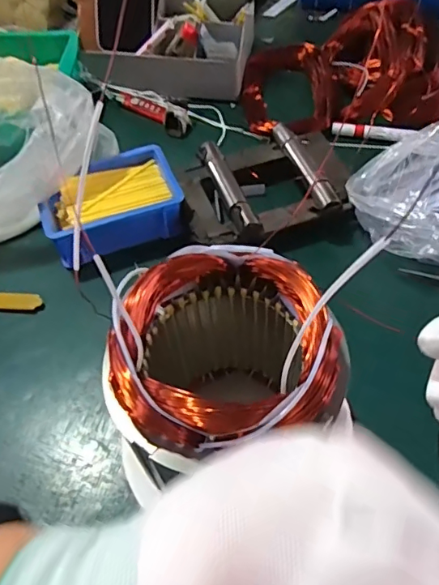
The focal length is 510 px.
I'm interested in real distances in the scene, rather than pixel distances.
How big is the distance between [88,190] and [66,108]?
0.267 feet

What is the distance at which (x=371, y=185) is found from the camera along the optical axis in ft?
1.895

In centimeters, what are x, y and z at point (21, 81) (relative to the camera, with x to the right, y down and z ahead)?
(-21.3, -22.5, 58.5)

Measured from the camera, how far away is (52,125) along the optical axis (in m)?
0.531

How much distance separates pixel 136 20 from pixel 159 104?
10.3 cm

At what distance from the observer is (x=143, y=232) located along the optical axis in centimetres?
55.5

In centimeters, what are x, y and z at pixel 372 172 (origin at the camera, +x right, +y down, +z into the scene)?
(16.7, -12.8, 55.4)

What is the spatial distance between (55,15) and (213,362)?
63.5 cm

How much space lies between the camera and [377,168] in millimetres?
552

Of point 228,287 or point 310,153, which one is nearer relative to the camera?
point 228,287

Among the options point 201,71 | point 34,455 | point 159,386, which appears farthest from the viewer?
point 201,71

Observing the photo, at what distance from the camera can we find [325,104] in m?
0.682

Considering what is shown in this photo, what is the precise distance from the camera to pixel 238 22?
689 millimetres

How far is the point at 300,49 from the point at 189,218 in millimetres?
327

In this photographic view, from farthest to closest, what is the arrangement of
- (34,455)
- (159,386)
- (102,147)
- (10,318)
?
(102,147) > (10,318) > (34,455) > (159,386)

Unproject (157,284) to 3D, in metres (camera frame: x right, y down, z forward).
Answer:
(-0.038, -0.004, 0.317)

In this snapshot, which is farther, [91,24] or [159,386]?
[91,24]

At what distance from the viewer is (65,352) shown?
504mm

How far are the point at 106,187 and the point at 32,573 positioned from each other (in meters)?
0.454

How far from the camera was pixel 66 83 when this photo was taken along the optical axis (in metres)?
0.554

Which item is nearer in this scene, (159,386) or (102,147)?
(159,386)

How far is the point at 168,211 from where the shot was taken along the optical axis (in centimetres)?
55.9

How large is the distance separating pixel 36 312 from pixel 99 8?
1.386 feet
